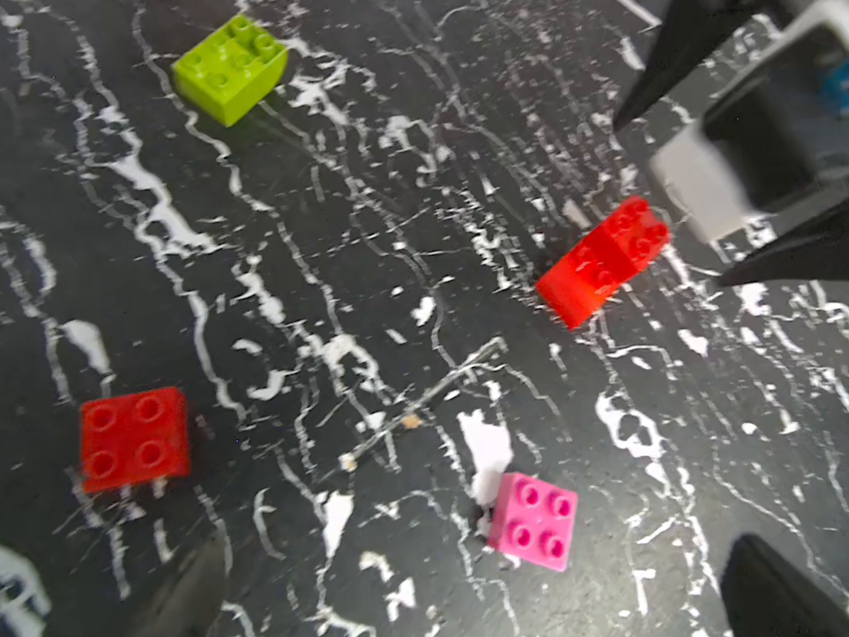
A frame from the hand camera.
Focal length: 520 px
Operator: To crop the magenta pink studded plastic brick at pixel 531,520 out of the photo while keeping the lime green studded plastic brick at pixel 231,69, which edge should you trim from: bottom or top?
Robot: bottom
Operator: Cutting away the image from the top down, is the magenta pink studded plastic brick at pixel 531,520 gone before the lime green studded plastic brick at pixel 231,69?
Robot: no
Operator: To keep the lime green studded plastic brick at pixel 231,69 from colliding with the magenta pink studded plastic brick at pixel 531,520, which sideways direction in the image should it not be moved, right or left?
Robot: right
